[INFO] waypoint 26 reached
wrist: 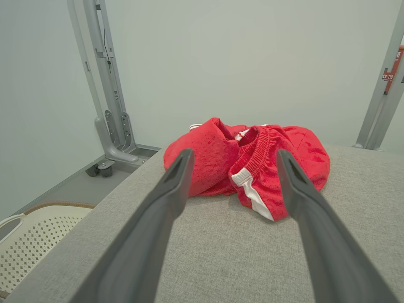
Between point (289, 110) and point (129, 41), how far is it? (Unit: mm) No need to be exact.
656 mm
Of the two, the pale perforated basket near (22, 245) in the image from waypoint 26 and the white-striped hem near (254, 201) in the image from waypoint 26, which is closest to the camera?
The white-striped hem
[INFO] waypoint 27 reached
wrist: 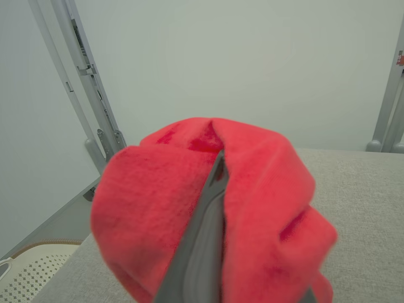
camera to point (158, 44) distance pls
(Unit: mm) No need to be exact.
674 mm
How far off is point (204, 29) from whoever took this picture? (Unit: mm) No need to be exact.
598 mm
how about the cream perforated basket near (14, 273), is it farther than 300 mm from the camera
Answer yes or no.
Yes
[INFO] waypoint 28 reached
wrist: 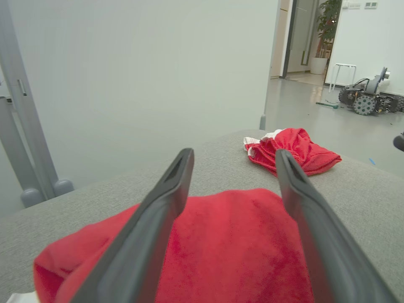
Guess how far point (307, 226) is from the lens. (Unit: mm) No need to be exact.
68 mm
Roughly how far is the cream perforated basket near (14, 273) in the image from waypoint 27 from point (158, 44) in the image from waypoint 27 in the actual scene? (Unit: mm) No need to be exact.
730 mm
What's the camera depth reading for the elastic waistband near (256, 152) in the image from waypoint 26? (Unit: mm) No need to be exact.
254 mm
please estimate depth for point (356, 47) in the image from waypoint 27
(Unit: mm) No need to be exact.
471 mm
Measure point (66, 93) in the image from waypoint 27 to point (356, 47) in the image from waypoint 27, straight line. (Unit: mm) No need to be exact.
916 mm
